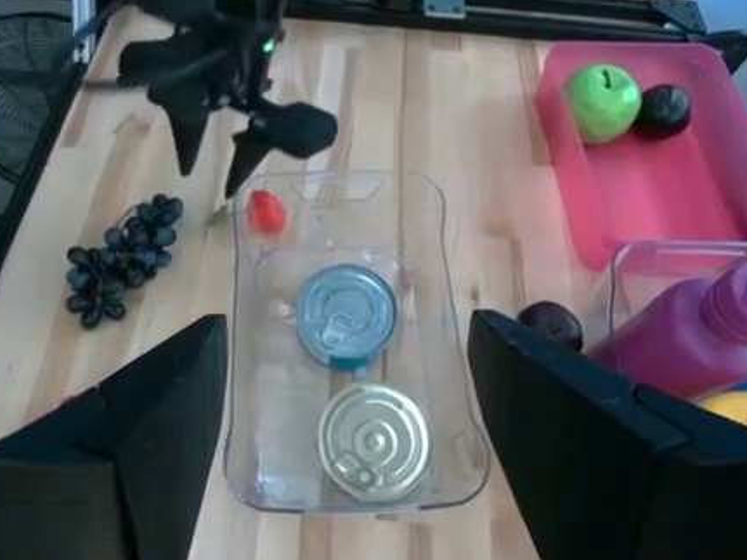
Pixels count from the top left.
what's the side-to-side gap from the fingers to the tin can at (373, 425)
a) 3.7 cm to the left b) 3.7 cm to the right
b
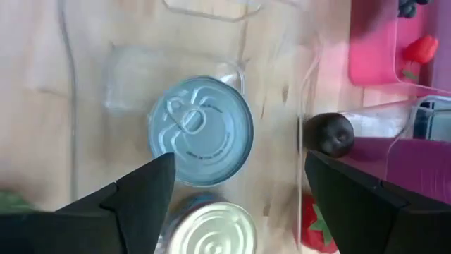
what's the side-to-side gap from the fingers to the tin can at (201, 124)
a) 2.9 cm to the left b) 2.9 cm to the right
a
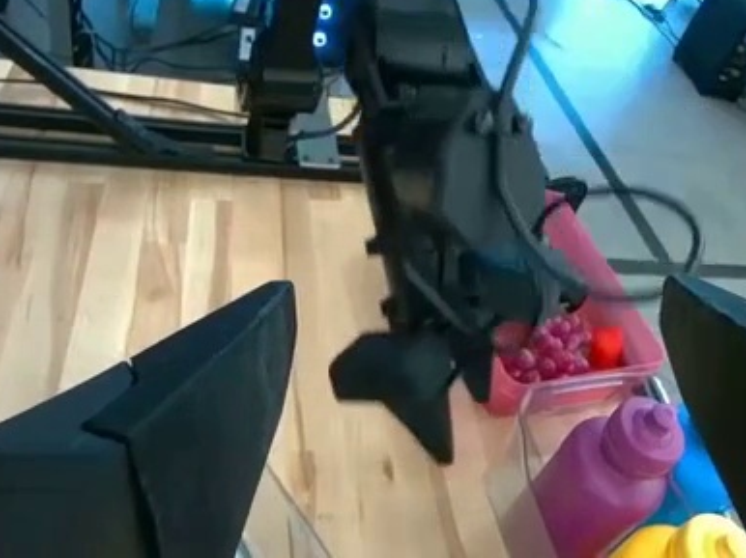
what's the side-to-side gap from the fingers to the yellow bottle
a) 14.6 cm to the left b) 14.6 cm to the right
b
